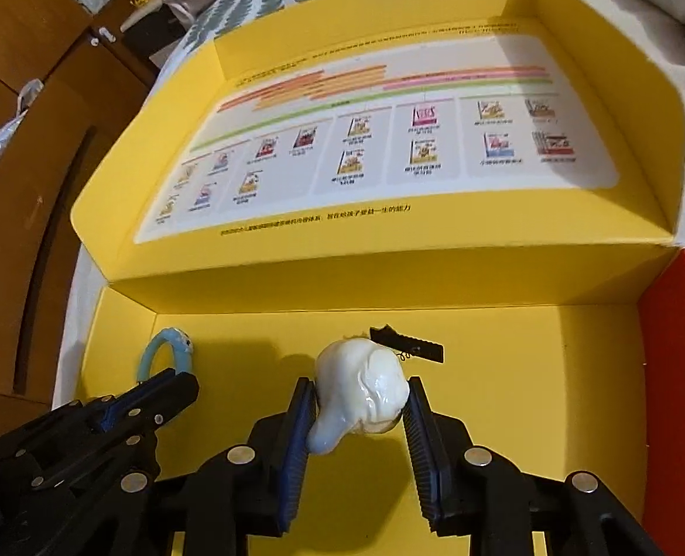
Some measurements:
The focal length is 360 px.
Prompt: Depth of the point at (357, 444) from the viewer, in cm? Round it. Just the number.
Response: 16

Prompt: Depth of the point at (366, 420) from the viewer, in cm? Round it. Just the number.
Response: 10

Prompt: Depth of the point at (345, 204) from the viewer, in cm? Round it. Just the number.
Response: 16

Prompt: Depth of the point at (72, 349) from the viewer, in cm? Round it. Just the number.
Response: 30

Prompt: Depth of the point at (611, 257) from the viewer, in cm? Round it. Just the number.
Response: 11

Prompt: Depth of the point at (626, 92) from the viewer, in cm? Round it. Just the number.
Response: 11

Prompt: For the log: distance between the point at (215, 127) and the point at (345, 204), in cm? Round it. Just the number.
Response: 18

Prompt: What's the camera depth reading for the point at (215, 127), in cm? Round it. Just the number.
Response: 27

